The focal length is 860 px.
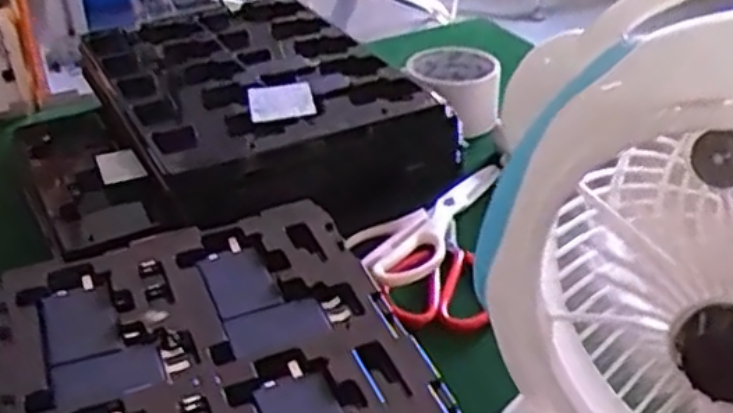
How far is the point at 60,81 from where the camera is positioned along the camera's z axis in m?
1.031

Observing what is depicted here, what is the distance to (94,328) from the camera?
495 mm

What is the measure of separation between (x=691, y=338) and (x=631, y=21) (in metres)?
0.128

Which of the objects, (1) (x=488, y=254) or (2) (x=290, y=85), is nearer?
(1) (x=488, y=254)

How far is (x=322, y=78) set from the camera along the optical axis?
0.744 meters

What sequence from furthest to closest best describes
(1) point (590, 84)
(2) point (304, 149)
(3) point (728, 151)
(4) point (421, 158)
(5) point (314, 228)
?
(4) point (421, 158)
(2) point (304, 149)
(5) point (314, 228)
(1) point (590, 84)
(3) point (728, 151)

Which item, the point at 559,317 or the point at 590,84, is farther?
the point at 559,317

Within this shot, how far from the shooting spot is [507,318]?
414 millimetres

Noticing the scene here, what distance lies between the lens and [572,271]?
437mm

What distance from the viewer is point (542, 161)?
374mm

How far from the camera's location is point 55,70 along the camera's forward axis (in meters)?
1.027

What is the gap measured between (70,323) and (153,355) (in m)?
0.060

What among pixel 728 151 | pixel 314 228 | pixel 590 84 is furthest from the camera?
pixel 314 228

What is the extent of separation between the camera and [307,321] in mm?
502

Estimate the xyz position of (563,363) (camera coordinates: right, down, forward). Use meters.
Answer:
(0.094, 0.075, 0.409)

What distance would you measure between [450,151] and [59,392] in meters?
0.374

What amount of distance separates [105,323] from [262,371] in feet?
0.348

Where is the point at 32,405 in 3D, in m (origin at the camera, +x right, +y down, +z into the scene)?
(-0.172, 0.102, 0.439)

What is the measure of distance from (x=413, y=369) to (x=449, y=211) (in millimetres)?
238

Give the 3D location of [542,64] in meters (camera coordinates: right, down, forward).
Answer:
(0.079, -0.063, 0.385)

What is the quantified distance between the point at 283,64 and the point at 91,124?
0.602ft

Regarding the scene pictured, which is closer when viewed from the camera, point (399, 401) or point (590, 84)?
point (590, 84)

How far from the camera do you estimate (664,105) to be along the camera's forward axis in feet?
1.095
